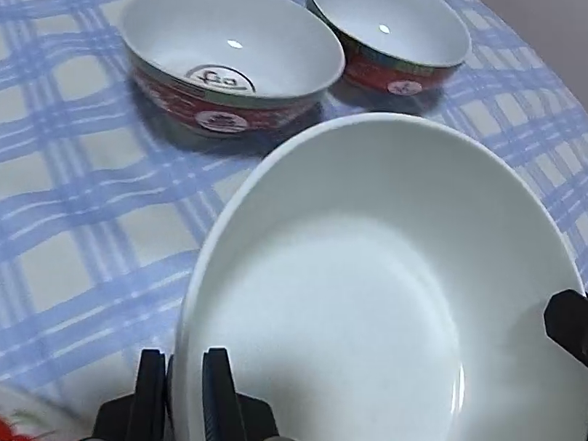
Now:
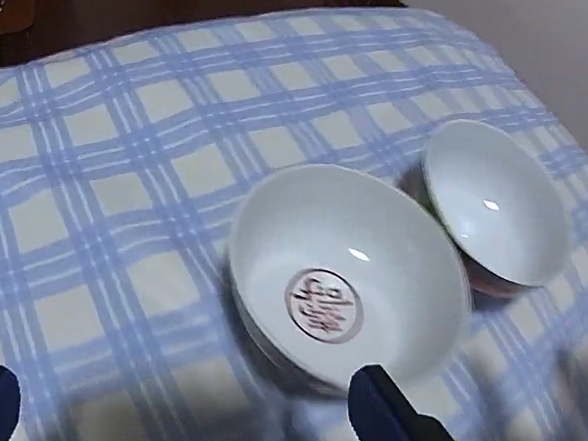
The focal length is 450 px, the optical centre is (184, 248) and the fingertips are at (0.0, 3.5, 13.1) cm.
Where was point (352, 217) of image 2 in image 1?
[240, 16]
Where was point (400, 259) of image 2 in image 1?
[283, 38]
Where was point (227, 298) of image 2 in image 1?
[132, 84]
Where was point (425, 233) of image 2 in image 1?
[303, 20]
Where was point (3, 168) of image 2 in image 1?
out of view
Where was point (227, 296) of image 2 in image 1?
[132, 83]
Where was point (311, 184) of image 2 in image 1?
out of view
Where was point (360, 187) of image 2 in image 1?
out of view
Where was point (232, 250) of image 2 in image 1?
[130, 35]
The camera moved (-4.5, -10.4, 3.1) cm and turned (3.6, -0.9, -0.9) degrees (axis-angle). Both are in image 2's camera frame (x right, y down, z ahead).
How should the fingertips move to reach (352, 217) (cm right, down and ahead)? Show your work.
Same point in image 1: (240, 16)
Lens distortion: too large to triangulate
Depth ≈ 22.1 cm
Right of the camera ≈ 8.7 cm
Down from the camera ≈ -1.6 cm
From the fingertips = (right, down, depth) − fingertips = (8.7, -1.6, 22.1) − (0.0, 3.5, 13.1) = (8.7, -5.1, 9.0) cm
Would the fingertips close on that exact spot? no
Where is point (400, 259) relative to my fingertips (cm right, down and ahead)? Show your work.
Same point in image 1: (283, 38)
Lens distortion: too large to triangulate
Depth ≈ 21.1 cm
Right of the camera ≈ 11.1 cm
Down from the camera ≈ 0.6 cm
From the fingertips = (right, down, depth) − fingertips = (11.1, 0.6, 21.1) − (0.0, 3.5, 13.1) = (11.1, -2.9, 8.0) cm
Would the fingertips close on that exact spot? no
